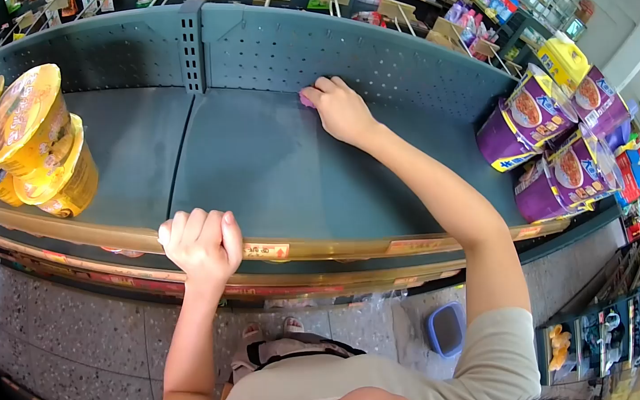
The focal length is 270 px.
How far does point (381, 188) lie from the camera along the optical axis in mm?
403

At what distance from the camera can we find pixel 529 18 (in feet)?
3.979

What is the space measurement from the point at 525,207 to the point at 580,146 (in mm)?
185

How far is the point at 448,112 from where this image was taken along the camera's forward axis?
1.677 ft

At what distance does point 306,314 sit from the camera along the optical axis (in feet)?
4.583

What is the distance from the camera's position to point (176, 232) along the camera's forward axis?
26.7 centimetres

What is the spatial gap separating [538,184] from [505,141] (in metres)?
0.110

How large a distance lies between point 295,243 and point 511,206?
0.449 metres

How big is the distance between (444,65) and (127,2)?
195.1cm

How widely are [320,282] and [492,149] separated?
23.00 inches

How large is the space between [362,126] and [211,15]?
26.9cm

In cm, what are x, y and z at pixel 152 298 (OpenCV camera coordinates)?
(-90.1, 54.7, 120.6)

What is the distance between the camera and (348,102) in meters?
0.376

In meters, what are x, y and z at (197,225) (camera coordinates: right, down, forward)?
(-0.131, 0.029, 0.273)

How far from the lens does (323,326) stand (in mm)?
1400

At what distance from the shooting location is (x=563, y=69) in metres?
0.513

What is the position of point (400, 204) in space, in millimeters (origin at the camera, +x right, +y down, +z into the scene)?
(121, 8, 402)

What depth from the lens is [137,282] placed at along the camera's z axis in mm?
673
